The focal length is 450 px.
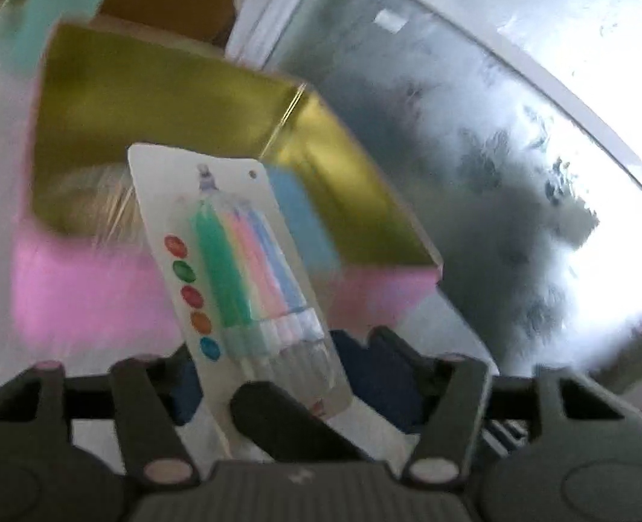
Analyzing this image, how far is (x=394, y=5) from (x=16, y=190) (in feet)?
1.52

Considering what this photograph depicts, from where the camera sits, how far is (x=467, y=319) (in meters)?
0.55

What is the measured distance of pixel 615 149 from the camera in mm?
402

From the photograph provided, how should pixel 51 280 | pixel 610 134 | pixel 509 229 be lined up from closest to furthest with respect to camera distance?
pixel 51 280, pixel 610 134, pixel 509 229

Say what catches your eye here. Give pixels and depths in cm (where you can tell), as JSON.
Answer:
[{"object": "frosted window", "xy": [561, 107]}, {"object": "teal cup", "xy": [54, 10], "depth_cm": 31.3}, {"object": "pink box", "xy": [90, 294], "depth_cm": 18.7}]

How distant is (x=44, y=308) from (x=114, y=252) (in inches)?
1.94

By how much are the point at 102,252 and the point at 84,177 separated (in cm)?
15.6

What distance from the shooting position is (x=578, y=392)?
0.276ft

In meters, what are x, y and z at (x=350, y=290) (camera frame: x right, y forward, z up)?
(0.019, 0.281, -0.018)

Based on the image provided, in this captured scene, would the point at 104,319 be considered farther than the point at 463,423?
Yes

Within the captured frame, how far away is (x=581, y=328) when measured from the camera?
48.2 cm

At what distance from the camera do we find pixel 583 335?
48.4cm

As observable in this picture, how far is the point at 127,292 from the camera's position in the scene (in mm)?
196

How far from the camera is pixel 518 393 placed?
0.288ft

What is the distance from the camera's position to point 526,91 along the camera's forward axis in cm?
43.7

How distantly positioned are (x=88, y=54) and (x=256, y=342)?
36.5cm

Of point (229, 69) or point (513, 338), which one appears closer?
point (229, 69)

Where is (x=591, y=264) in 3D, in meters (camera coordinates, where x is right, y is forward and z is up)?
(0.315, 0.456, -0.009)
